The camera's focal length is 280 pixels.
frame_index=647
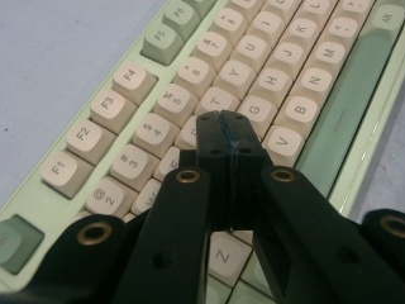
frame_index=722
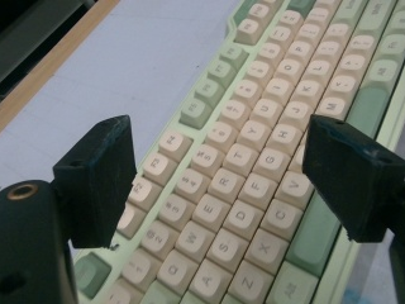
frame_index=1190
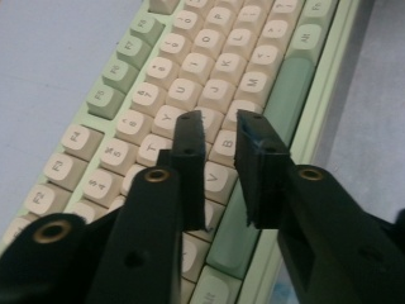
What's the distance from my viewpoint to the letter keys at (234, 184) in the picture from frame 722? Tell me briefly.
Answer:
About 16.2 cm.
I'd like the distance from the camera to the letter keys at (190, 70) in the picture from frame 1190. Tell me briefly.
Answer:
The depth is 16.1 cm.
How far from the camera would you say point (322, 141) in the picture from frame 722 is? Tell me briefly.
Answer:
That's 9.7 cm.
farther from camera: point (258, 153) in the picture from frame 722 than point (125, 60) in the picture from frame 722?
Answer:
No
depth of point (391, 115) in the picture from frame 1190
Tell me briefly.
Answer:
Roughly 15.0 cm from the viewpoint.
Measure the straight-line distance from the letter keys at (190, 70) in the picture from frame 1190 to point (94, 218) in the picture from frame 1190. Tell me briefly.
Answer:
Close to 9.6 cm.
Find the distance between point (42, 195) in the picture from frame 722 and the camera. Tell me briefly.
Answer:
7.1 cm or so.
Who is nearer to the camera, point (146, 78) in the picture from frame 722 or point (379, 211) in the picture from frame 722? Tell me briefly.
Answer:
That's point (379, 211) in the picture from frame 722.
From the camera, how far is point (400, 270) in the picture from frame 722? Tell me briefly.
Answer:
Close to 6.7 cm.
